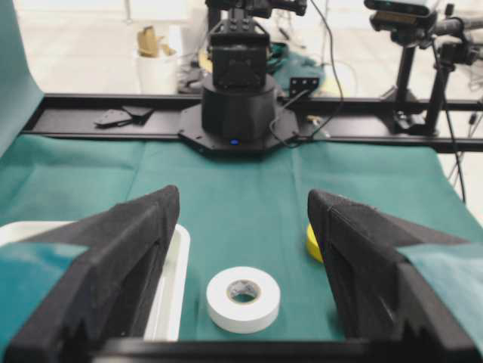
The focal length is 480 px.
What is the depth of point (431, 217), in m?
0.653
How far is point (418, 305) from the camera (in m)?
0.087
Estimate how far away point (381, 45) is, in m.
3.411
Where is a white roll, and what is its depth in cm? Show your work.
Position in the image: (238, 317)
Edge pixels: (207, 300), (279, 300)
Apparent span = 279 - 207 = 72 px
Physical span ≈ 7.4 cm
Distance from the camera = focal length * physical span / apparent span = 480 * 7.4 / 72 = 49.3 cm
